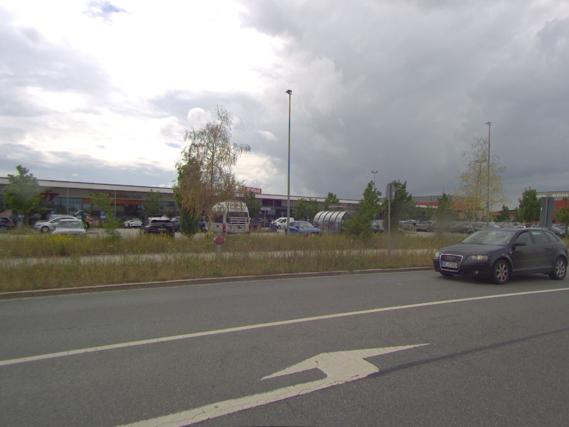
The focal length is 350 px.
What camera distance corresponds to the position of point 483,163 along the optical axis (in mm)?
23605

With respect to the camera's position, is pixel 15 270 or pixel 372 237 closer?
pixel 15 270

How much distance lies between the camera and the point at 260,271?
30.2 feet

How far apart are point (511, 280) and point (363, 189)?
36024 mm

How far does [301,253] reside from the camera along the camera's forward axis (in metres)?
10.9

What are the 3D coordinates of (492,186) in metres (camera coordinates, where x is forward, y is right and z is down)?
(23.10, 13.56, -1.71)

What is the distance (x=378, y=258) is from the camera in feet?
40.7

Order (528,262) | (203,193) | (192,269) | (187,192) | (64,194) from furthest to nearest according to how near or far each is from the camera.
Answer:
1. (64,194)
2. (203,193)
3. (187,192)
4. (528,262)
5. (192,269)

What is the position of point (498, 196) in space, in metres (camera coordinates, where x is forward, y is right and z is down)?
(23.07, 13.90, -1.05)

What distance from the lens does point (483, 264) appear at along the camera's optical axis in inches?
364

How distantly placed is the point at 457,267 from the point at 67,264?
399 inches

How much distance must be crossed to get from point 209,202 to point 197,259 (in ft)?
19.1

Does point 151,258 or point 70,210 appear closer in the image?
point 151,258

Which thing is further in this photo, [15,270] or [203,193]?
[203,193]

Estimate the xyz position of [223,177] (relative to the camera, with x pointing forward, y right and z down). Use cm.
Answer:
(1593, -278, -160)

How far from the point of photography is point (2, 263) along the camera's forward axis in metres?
8.01

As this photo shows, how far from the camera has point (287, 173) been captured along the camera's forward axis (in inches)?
994

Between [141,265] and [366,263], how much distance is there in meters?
6.66

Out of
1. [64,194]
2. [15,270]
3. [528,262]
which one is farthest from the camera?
[64,194]

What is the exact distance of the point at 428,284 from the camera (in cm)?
815

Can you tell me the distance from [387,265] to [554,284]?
4118mm

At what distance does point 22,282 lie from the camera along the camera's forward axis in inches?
274

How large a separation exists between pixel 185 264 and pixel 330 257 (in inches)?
168
